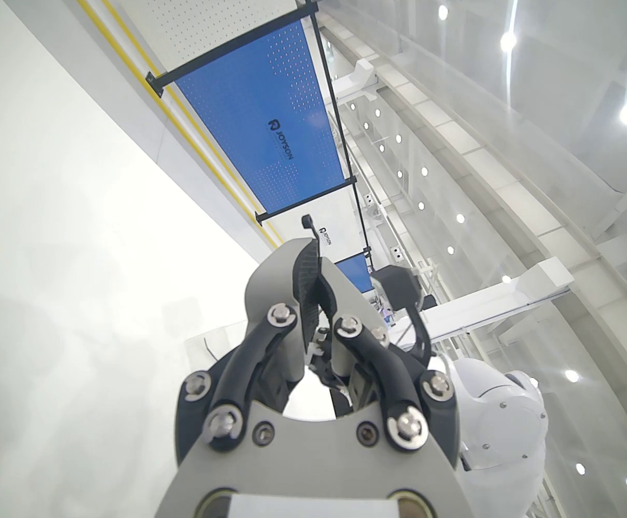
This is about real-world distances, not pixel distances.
Please estimate how far the spot at pixel (284, 5) lies from the spot at pixel (221, 7). Round it. Say it as you would aloud.
thirty-four centimetres
Answer this for the image: the spot at pixel (284, 5) closer to the camera than the spot at pixel (253, 339)?
no
Find the distance between the spot at pixel (538, 54) and the camera. Round it. Say it as you would aloud.
two hundred sixty-four centimetres
The spot at pixel (221, 7) and the spot at pixel (421, 107): which is further from the camera?
the spot at pixel (421, 107)
Is it the spot at pixel (92, 43) or the spot at pixel (499, 85) that's farther from the camera?
the spot at pixel (499, 85)
